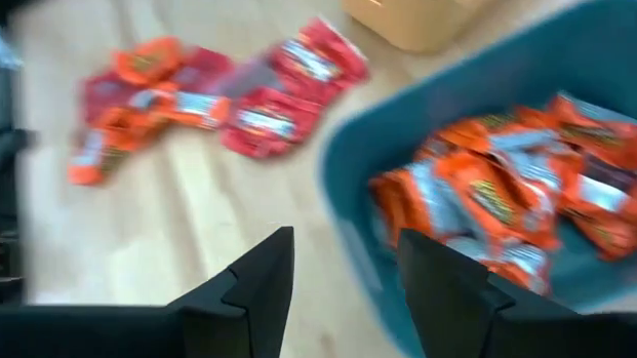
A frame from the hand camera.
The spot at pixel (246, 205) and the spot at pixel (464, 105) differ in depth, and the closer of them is the spot at pixel (464, 105).
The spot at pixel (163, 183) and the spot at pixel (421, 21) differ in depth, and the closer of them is the spot at pixel (421, 21).
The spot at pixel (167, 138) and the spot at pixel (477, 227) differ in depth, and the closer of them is the spot at pixel (477, 227).
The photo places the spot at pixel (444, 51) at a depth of 11.3 inches.
